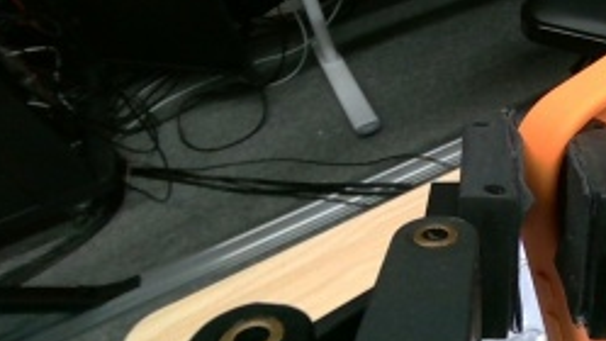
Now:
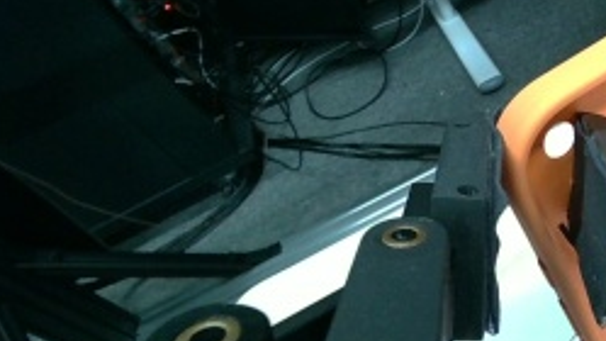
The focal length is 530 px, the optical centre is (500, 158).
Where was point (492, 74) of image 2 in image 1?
[370, 118]
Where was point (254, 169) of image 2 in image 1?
[113, 198]
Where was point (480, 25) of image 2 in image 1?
[361, 71]
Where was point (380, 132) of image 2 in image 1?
[255, 167]
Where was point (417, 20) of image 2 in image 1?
[300, 59]
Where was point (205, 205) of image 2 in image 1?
[50, 236]
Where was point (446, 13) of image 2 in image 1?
[329, 56]
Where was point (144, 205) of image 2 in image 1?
out of view
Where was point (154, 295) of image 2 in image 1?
out of view
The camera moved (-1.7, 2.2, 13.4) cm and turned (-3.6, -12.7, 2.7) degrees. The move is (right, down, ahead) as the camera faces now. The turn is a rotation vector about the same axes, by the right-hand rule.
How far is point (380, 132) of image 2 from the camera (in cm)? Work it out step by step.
Match in image 1: (255, 167)
Lens distortion: small
Without the rotation = (255, 167) rotated by (3.6, 12.7, -2.7) degrees = (386, 142)
Shift in y = 142 - 132 = 10 px
Pixels from centre = 142 - 158 = -16 px
Depth = (focal length · move down - pixels from centre · move ahead) / shift = (530 · 2.2 - (-16) · 13.4) / 10 = (1166 - (-214.4)) / 10 = 1380.4 / 10 = 138.0 cm
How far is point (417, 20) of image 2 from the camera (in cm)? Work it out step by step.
Match in image 1: (300, 59)
Lens distortion: small
Without the rotation = (300, 59) rotated by (3.6, 12.7, -2.7) degrees = (419, 37)
Shift in y = 37 - 20 = 17 px
Pixels from centre = 37 - 158 = -121 px
Depth = (focal length · move down - pixels from centre · move ahead) / shift = (530 · 2.2 - (-121) · 13.4) / 17 = (1166 - (-1621.4)) / 17 = 2787.4 / 17 = 164.0 cm
